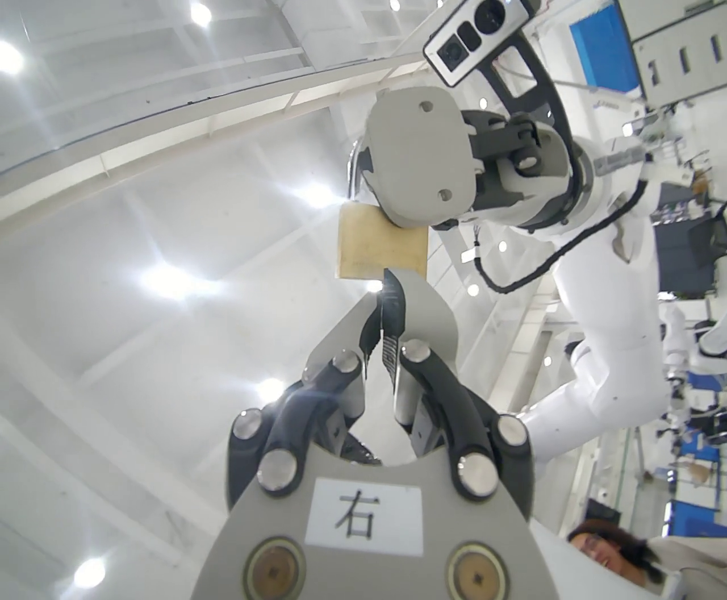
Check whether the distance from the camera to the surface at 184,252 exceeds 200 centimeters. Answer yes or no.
Yes.
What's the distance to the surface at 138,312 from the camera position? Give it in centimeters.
About 324.0 centimeters.
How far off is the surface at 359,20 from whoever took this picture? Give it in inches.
About 180.1 inches.
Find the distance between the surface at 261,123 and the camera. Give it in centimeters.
About 394.9 centimeters.
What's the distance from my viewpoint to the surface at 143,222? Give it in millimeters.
About 3322 millimeters.
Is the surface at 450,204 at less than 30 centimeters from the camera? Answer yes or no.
Yes.
